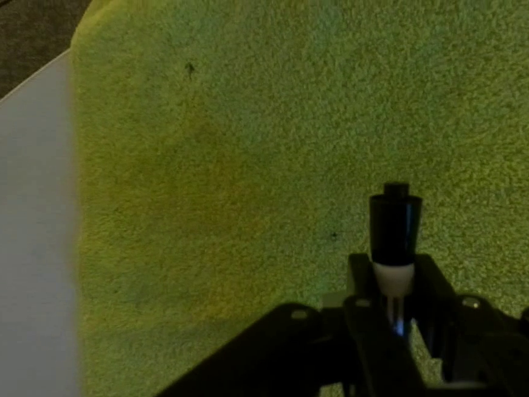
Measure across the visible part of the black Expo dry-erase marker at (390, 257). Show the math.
Real size ≈ 1.5 cm
Edge pixels: (371, 255), (414, 260)
Apparent size = √((414 - 371)² + (260 - 255)²) = 43 px
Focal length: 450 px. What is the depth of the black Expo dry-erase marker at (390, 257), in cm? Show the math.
Depth = focal length × real size / apparent size = 450 × 1.5 / 43 = 15.7 cm
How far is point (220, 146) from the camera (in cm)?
23.3
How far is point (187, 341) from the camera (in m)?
0.258
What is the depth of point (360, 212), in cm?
21.5
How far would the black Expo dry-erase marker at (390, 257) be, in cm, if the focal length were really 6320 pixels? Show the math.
Depth = focal length × real size / apparent size = 6320 × 1.5 / 43 = 220.5 cm
